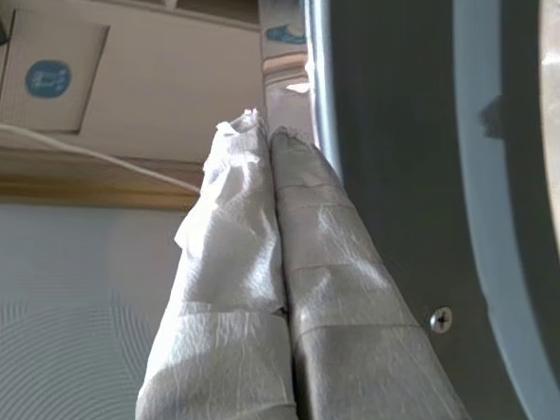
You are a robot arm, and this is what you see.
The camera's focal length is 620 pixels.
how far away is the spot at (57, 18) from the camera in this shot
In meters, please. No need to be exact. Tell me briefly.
1.1 m, roughly.
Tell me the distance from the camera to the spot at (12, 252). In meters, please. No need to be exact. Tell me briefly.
Somewhere near 1.2 m.
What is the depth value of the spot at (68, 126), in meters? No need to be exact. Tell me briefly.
It's about 1.3 m away.
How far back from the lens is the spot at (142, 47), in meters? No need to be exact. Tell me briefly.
It's about 1.3 m away.
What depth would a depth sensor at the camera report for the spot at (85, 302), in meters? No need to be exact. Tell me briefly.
1.2 m, roughly.
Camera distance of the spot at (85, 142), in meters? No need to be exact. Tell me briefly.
About 1.3 m.
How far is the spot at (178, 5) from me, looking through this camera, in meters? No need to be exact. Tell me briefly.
1.3 m, roughly.
